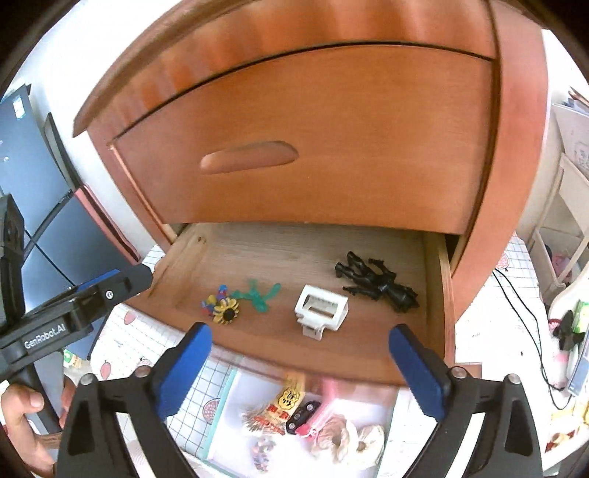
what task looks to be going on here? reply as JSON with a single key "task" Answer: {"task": "moving small items into or out of an open wooden drawer"}
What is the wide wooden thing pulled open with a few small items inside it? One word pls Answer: Drawer
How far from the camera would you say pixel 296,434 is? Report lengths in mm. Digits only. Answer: 286
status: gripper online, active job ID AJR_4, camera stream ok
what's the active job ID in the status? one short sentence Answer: The active job ID is AJR_4.
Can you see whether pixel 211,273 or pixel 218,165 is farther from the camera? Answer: pixel 211,273
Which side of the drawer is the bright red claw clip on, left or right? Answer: The claw clip on the right side of the drawer is black, not red.
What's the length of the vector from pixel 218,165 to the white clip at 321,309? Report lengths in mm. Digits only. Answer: 180
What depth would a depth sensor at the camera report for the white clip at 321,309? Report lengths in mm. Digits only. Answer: 238
